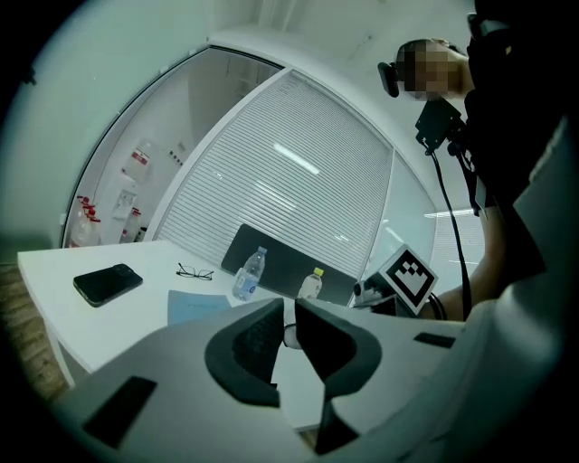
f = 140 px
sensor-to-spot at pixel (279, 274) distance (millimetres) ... 648
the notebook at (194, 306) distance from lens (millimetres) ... 249
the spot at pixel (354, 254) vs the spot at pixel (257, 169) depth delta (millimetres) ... 152
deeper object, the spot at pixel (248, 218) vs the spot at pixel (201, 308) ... spot at pixel (248, 218)
